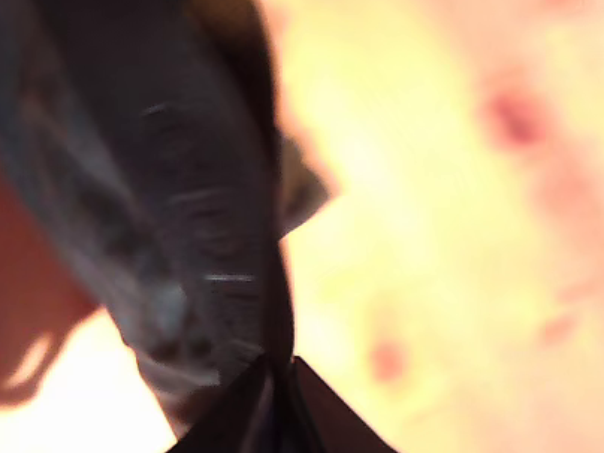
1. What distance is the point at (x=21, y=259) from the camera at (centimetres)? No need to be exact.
I'd estimate 28 cm.
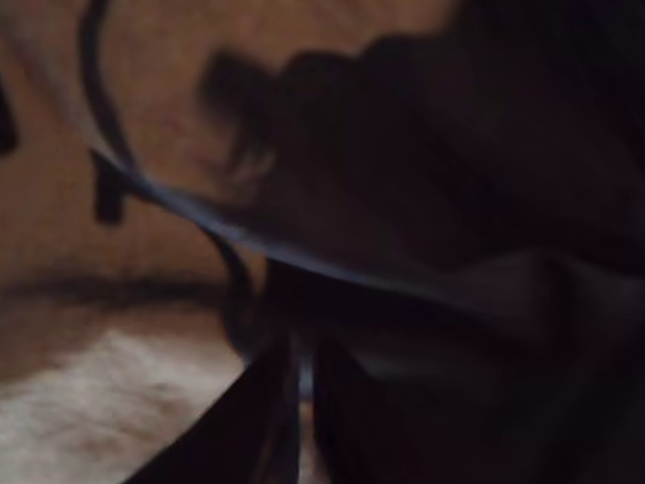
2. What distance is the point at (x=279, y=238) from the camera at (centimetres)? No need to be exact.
I'd estimate 17 cm.
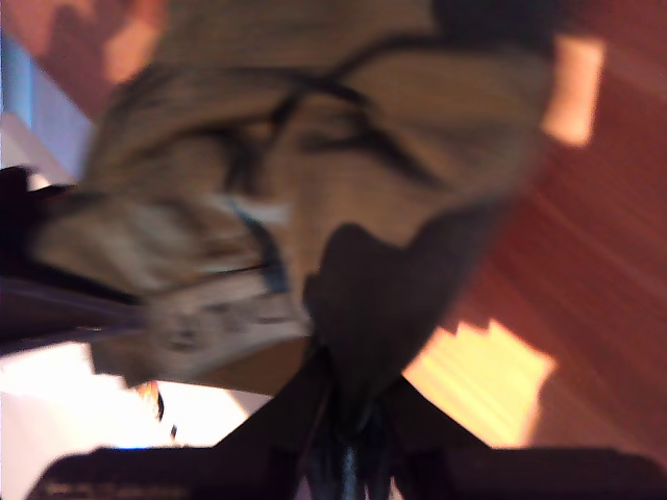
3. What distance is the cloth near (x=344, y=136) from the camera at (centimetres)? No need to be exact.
I'd estimate 17 cm.
